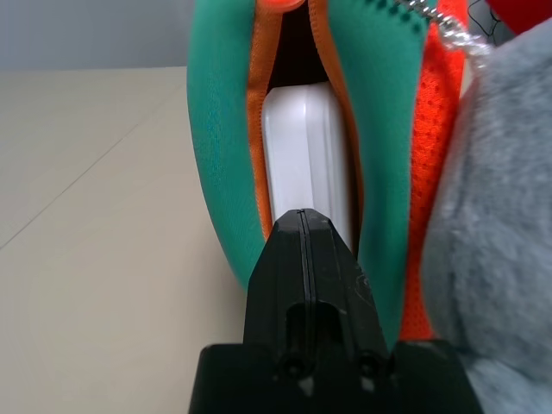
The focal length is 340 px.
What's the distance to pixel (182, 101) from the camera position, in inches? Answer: 23.0
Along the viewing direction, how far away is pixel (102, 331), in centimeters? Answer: 26.8
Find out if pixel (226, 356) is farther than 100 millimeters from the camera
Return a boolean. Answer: False
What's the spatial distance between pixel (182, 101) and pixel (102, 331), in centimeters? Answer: 42.5
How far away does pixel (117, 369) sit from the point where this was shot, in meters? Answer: 0.243
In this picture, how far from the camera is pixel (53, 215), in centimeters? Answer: 38.2
